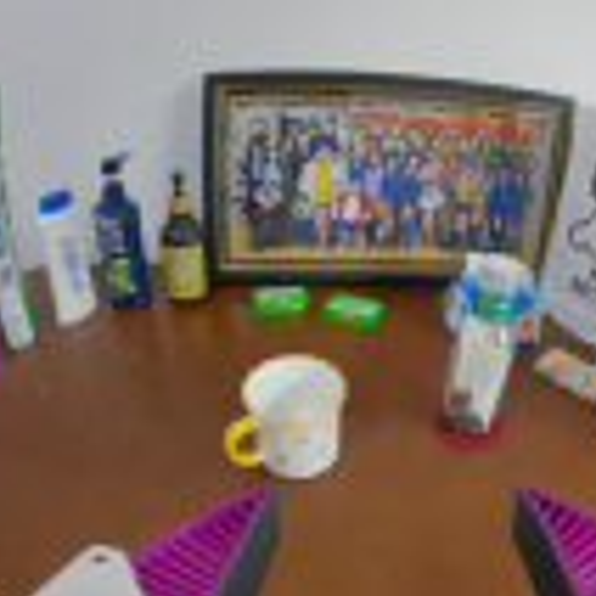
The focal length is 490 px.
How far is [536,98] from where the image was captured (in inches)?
26.42

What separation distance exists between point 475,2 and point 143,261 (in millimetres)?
671

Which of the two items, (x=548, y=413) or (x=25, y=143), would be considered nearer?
(x=548, y=413)

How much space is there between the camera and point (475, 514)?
421 mm

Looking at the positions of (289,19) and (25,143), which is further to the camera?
(25,143)

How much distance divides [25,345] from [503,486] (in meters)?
0.684

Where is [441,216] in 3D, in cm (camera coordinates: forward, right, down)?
(77.3, 23.1, -13.5)

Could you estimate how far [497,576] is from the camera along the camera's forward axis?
35.7 cm

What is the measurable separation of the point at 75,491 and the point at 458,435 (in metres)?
0.425

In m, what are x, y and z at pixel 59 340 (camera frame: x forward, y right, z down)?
(0.687, -0.372, 0.061)

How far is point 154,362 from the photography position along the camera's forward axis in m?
0.643

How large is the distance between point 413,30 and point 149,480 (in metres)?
0.734

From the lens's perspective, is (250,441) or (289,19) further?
(289,19)

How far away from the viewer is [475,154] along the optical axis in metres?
0.736

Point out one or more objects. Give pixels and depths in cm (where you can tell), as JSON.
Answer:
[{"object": "clear water bottle", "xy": [486, 340]}, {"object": "brown wooden table", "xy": [390, 581], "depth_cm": 36.6}, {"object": "pale yellow mug", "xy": [289, 413]}]

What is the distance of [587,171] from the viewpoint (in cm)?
59.4

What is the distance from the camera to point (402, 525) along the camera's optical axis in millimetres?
418

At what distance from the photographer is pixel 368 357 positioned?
0.646 m
